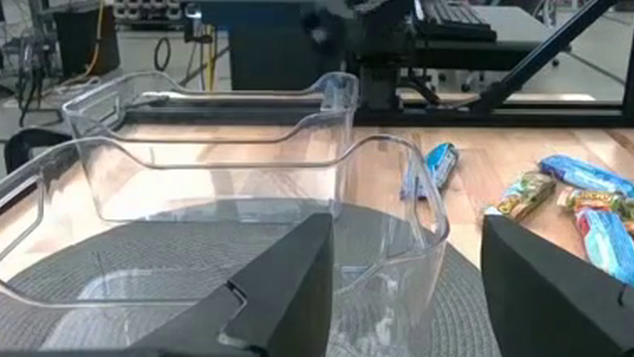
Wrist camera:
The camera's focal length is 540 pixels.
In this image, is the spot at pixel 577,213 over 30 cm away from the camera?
yep

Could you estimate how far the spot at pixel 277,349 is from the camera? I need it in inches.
2.5 in

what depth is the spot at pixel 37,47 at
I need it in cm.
299.8 cm

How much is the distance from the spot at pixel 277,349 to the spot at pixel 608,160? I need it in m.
0.504 m

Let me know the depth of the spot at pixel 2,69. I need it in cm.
311.3 cm

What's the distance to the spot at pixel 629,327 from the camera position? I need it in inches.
2.4 in

